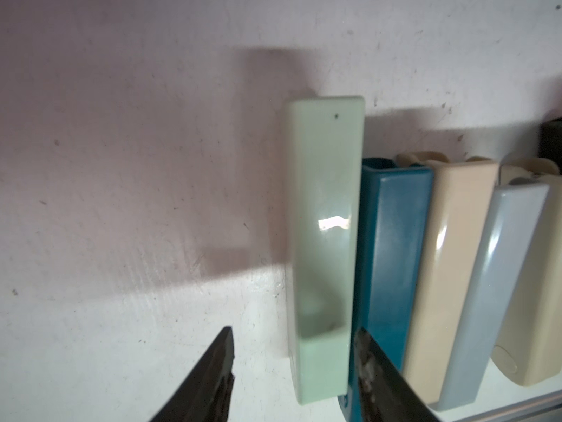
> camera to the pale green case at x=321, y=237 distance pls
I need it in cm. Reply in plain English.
Looks like 8.9cm.
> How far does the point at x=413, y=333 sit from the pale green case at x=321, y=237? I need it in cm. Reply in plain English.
About 7.2cm.
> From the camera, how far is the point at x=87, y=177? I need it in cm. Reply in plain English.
Roughly 10.0cm.
